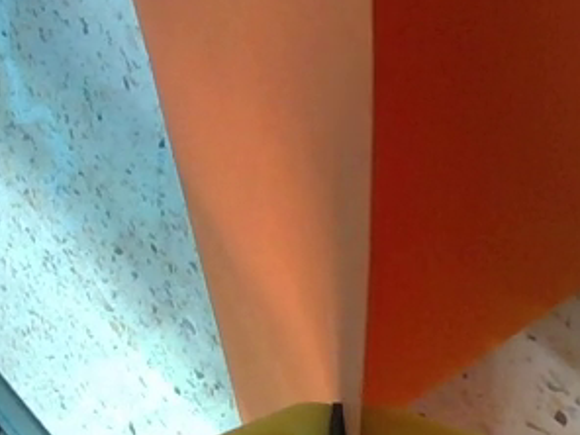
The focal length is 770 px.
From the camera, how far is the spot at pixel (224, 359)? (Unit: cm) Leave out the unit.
17.6
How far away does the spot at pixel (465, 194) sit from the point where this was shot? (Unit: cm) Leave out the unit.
8.1
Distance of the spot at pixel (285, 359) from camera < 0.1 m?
no
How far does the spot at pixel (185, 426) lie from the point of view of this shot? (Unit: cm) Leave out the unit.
20.9
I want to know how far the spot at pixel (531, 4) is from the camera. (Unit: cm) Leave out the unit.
7.2
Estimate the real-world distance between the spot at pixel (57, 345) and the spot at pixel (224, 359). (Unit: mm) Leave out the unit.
118
